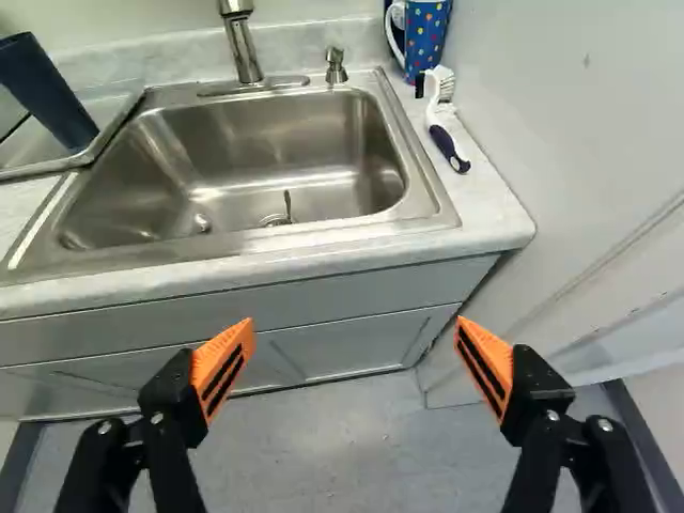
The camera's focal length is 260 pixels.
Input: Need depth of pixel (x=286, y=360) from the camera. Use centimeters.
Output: 66.2 cm.
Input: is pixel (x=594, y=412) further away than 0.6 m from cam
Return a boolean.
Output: True
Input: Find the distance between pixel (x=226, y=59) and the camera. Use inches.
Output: 23.1 in.
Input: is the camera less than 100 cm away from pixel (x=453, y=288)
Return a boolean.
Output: True
